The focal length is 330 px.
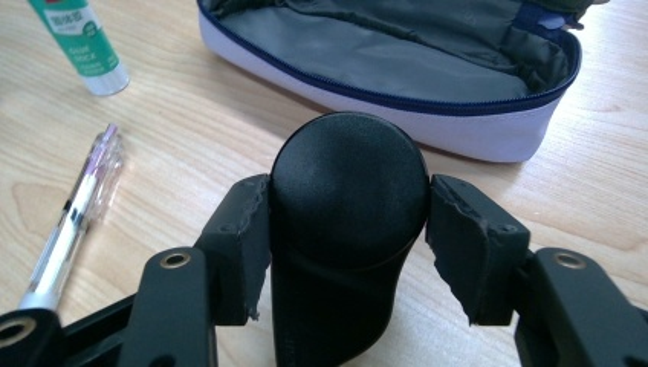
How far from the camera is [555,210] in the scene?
160 mm

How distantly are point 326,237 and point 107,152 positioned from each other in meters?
0.141

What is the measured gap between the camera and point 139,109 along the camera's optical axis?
20.2 cm

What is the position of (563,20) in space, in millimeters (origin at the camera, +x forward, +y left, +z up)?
(181, -132, 90)

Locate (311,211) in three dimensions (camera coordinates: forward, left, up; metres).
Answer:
(0.092, 0.003, -0.008)

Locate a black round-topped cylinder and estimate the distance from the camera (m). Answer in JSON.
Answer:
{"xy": [347, 179], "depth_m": 0.092}

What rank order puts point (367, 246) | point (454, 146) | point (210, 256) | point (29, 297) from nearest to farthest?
point (210, 256)
point (367, 246)
point (29, 297)
point (454, 146)

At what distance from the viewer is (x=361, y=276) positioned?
0.094 metres

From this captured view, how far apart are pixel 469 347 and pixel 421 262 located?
3.7 cm

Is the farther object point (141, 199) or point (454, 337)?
point (141, 199)

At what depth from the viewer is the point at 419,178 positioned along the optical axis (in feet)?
0.302

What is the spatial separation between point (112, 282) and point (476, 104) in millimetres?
173

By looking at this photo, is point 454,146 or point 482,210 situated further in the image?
point 454,146

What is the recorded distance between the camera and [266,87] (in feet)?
0.700

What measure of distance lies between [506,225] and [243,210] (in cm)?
5.9

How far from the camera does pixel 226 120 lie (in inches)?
7.73

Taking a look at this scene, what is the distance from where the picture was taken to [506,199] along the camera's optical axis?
0.164 meters

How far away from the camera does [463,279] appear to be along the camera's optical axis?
7.9cm
